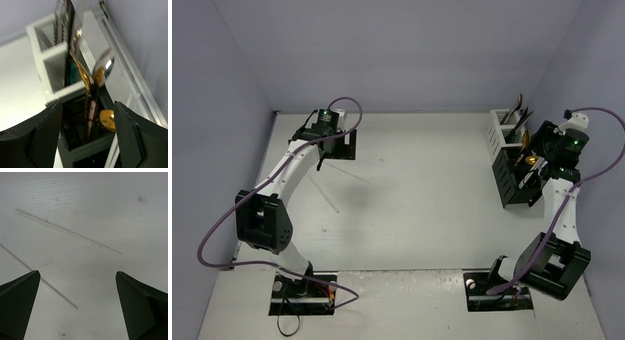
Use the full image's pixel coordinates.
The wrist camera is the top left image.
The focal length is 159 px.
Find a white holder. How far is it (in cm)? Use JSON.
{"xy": [54, 63], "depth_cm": 32.1}
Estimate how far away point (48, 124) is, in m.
0.101
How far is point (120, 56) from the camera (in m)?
0.451
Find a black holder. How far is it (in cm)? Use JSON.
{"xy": [80, 151], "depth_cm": 23.4}
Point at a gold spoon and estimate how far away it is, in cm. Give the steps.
Pixel: (105, 119)
Opposite edges: (105, 109), (108, 129)
Apparent size = sqrt((108 - 105)^2 + (129 - 109)^2) = 20 px
True size ≈ 3.1 cm
Distance from the camera = focal length * true size / apparent size = 159 * 3.1 / 20 = 24.6 cm
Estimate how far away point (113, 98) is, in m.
0.392
